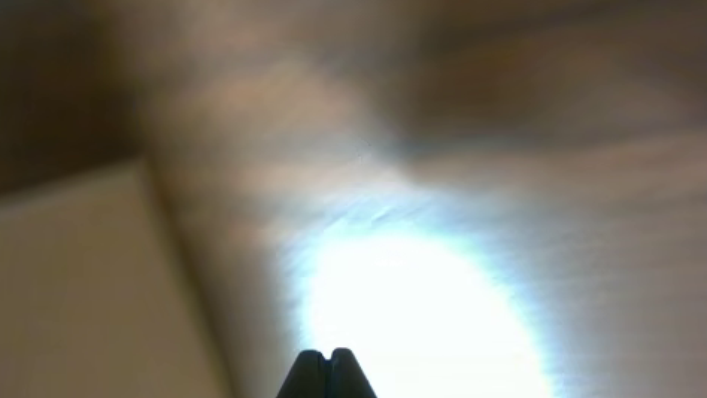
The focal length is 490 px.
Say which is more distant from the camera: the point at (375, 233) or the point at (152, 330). point at (152, 330)
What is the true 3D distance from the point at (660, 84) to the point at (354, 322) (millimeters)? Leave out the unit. 102
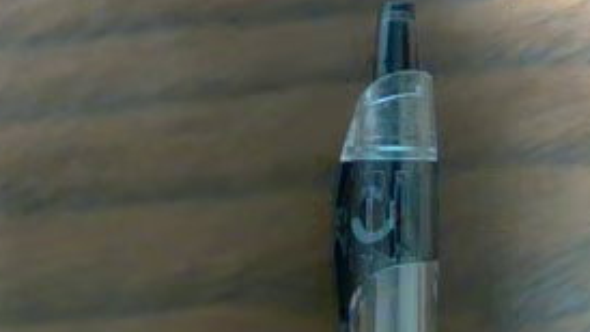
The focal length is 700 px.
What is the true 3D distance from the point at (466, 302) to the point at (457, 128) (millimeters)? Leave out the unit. 25
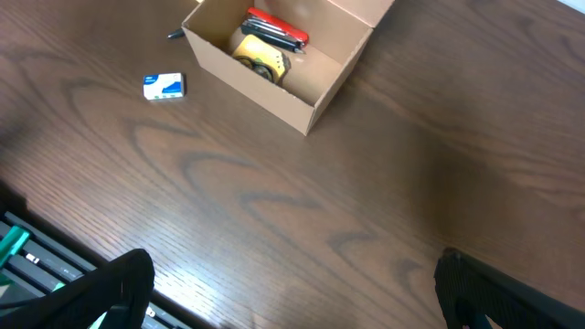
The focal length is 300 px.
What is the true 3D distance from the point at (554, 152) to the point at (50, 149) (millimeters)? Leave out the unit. 737
